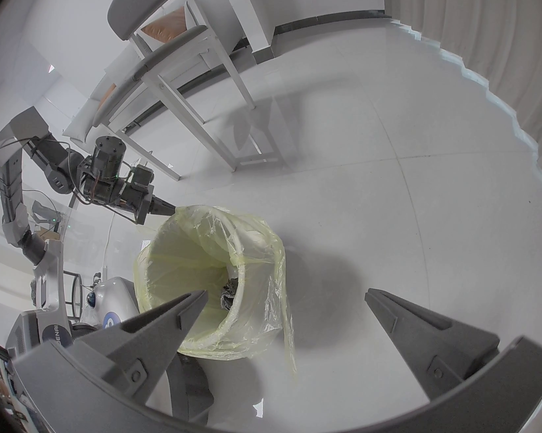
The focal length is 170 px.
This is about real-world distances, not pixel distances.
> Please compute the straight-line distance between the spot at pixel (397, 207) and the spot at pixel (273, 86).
approximately 83.7 cm
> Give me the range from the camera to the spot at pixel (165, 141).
approximately 99.1 cm
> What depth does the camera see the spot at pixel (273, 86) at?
approximately 76.0 cm
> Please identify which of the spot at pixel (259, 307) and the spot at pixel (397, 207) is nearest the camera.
the spot at pixel (259, 307)
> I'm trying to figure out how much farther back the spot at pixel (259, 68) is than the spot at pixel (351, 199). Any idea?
approximately 49.2 cm
